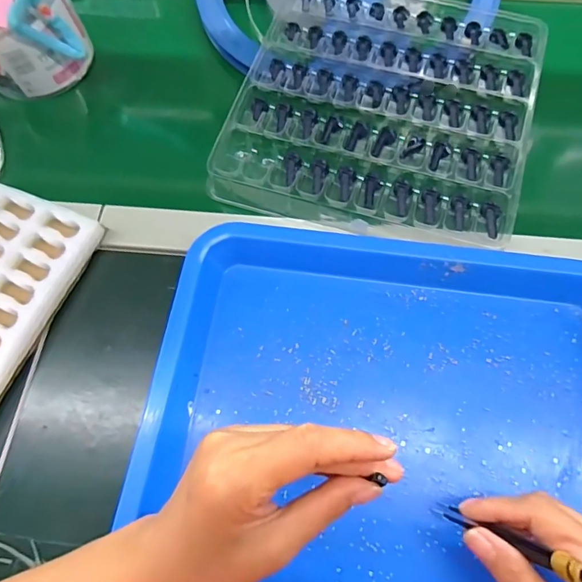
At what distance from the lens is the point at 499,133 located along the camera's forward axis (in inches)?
15.02

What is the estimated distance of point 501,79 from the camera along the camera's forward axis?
0.401 meters

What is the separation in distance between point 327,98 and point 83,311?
27.8 centimetres

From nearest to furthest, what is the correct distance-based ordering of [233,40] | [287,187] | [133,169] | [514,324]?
[514,324], [287,187], [233,40], [133,169]

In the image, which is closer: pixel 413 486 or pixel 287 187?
pixel 413 486

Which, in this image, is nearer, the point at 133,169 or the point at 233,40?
the point at 233,40

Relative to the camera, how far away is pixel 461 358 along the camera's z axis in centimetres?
33.4

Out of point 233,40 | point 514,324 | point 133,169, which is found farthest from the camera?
point 133,169

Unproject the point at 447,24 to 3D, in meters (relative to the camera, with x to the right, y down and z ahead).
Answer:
(0.152, -0.259, 0.428)

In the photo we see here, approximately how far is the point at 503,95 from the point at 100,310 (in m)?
0.396

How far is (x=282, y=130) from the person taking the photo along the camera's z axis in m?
0.395

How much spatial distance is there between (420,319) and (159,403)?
0.649 ft

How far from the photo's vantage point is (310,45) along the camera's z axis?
42.5cm

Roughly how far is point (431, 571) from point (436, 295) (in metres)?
0.185

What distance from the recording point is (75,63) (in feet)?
1.508

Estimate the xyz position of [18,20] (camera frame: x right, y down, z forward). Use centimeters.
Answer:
(-23.1, -23.0, 38.9)

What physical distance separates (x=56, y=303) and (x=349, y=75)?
0.318 metres

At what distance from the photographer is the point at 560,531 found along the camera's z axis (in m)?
0.229

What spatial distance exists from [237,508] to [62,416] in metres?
0.203

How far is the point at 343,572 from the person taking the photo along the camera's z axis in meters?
0.292

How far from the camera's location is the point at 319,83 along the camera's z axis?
410 millimetres

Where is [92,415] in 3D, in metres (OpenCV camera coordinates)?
(-0.142, 0.090, 0.340)

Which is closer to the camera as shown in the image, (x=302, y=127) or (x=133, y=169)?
(x=302, y=127)
